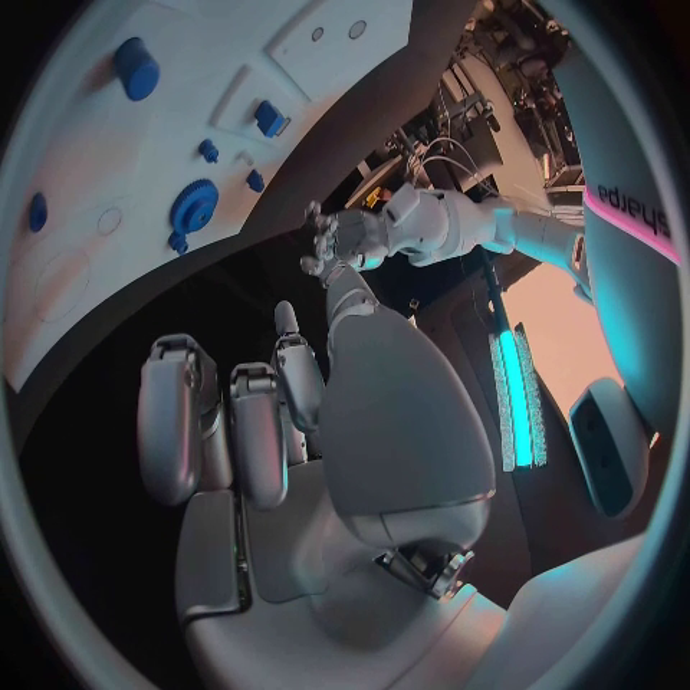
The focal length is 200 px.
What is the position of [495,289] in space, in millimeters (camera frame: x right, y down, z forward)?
(542, -155, 539)

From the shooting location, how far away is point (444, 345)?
200.8 cm

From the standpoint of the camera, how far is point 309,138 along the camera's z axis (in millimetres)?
245

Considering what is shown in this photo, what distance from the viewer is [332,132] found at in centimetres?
27.3

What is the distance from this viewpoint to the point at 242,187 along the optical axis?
0.727 feet

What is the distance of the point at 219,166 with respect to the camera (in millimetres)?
153

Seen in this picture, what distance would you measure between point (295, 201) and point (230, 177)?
0.958 ft

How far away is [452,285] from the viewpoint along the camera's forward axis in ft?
8.114

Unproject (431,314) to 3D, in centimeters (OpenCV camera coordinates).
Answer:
(127.4, -34.4, 249.4)

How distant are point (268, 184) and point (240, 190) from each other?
0.232ft

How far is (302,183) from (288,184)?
0.060 meters

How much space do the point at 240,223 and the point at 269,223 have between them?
0.479 ft

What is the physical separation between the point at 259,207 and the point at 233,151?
0.589 feet

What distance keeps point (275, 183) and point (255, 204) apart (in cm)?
4.8

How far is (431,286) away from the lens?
8.470ft

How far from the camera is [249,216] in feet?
1.042

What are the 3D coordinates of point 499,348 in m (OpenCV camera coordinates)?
(0.510, 0.009, 0.496)

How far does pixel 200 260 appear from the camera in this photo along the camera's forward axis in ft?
0.939

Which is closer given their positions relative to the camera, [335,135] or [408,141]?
[335,135]
